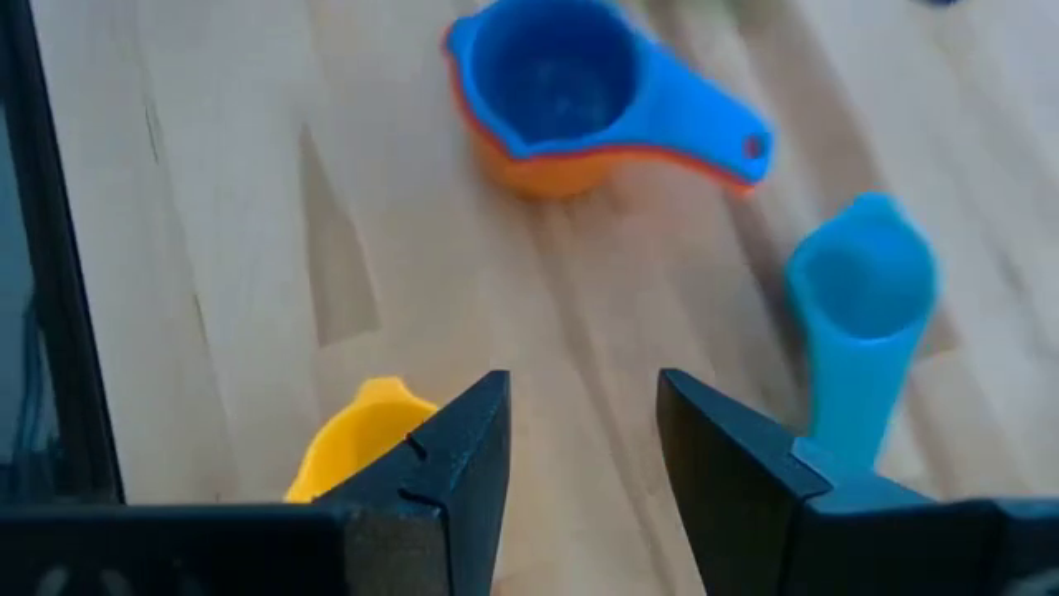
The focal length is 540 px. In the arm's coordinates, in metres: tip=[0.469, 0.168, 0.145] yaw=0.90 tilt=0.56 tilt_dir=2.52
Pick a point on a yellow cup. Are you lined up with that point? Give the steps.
Yellow cup: at (384, 413)
Going straight down, the gripper lands at: (571, 403)
Offset right in the picture ≈ -0.078 m
Offset up in the picture ≈ -0.005 m
Picture right, in the arm's axes = (cos(yaw), sin(yaw)) = (cos(0.90), sin(0.90)) = (0.622, 0.783)
Picture up, in the arm's axes = (-sin(yaw), cos(yaw)) = (-0.783, 0.622)
Move = offset right × picture right + offset up × picture up = -0.078 × (0.622, 0.783) + (-0.005) × (-0.783, 0.622) = (-0.045, -0.064) m
New position = tip + move = (0.469, 0.168) + (-0.045, -0.064) = (0.424, 0.104) m
Distance to move = √((-0.045)² + (-0.064)²) = 0.078 m
Lined up (within 0.02 m)? 0.078 ≥ 0.02, so no
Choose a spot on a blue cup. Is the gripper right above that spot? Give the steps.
Blue cup: at (862, 272)
Going straight down, the gripper lands at: (571, 403)
Offset right in the picture ≈ 0.138 m
Offset up in the picture ≈ 0.061 m
Picture right, in the arm's axes = (cos(yaw), sin(yaw)) = (cos(0.90), sin(0.90)) = (0.622, 0.783)
Picture up, in the arm's axes = (-sin(yaw), cos(yaw)) = (-0.783, 0.622)
Move = offset right × picture right + offset up × picture up = 0.138 × (0.622, 0.783) + 0.061 × (-0.783, 0.622) = (0.038, 0.146) m
New position = tip + move = (0.469, 0.168) + (0.038, 0.146) = (0.507, 0.314) m
Distance to move = √(0.038² + 0.146²) = 0.151 m
Lined up (within 0.02 m)? 0.151 ≥ 0.02, so no
